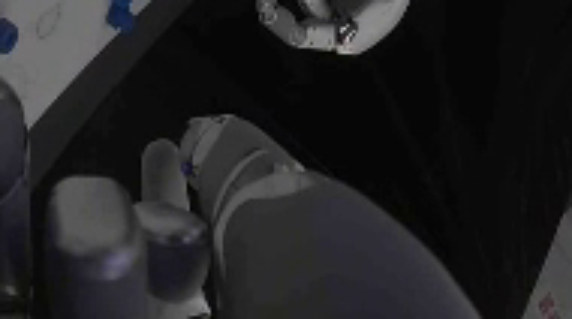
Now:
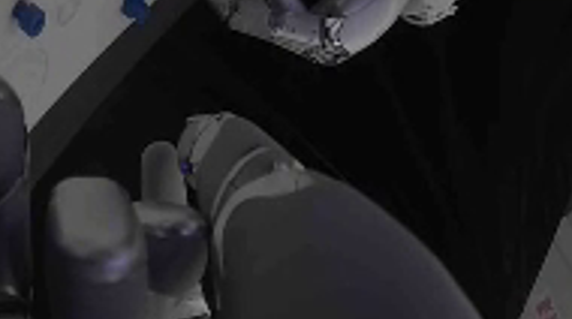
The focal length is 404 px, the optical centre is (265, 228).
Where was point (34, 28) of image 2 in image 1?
[6, 44]
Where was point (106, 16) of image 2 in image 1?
[89, 28]
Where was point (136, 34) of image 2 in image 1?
[123, 46]
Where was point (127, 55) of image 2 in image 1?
[116, 66]
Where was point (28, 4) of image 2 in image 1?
out of view
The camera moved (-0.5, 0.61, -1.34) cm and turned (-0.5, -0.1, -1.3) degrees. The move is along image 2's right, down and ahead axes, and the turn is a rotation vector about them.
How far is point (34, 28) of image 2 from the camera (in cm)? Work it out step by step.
Same point in image 1: (6, 44)
Lens distortion: too large to triangulate
Estimated depth: about 17.6 cm
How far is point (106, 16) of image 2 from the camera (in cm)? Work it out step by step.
Same point in image 1: (89, 28)
Lens distortion: too large to triangulate
Estimated depth: about 31.6 cm
